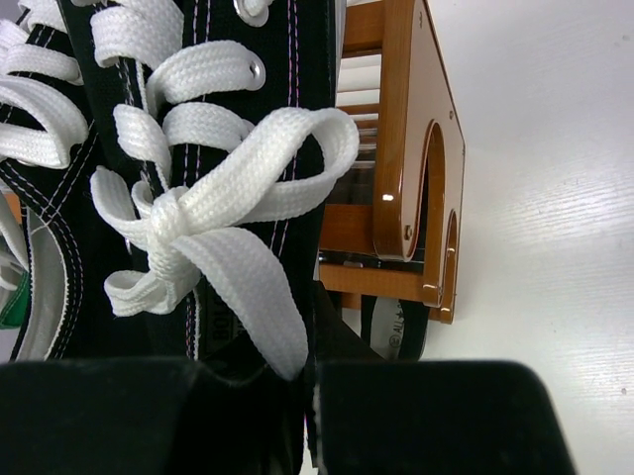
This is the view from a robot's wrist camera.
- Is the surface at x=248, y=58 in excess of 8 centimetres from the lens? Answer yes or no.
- Yes.
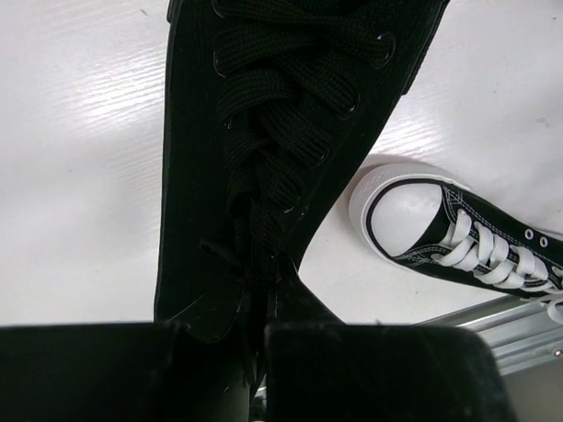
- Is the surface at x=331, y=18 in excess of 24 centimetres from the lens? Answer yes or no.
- No.
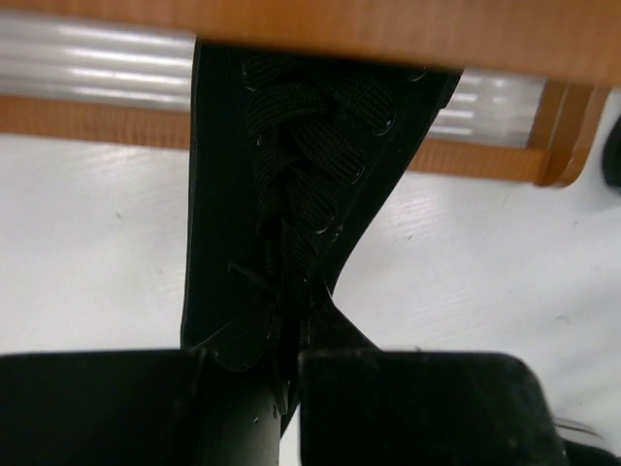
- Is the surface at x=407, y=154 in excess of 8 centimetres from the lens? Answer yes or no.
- Yes.
